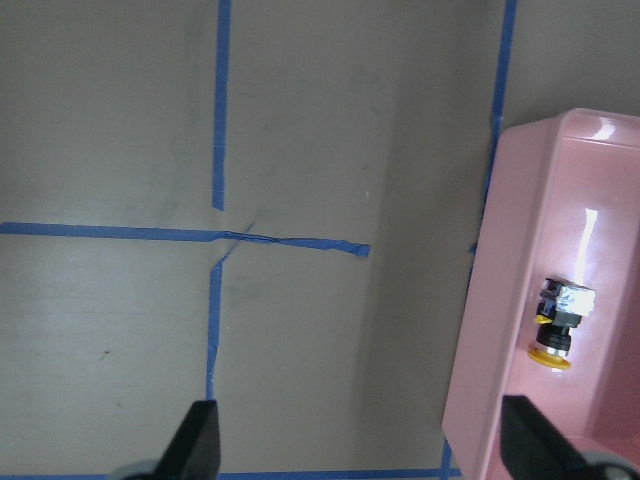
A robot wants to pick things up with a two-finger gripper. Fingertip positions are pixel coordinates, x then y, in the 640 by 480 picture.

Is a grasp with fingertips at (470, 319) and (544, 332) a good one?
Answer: No

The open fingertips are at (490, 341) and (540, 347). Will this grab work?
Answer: No

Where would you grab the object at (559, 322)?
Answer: [[518, 325], [570, 332]]

